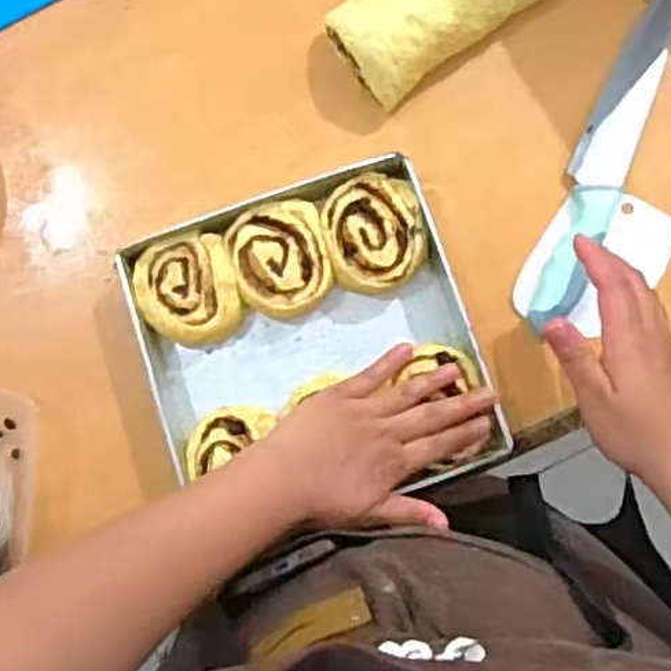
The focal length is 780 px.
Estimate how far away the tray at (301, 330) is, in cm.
58.2
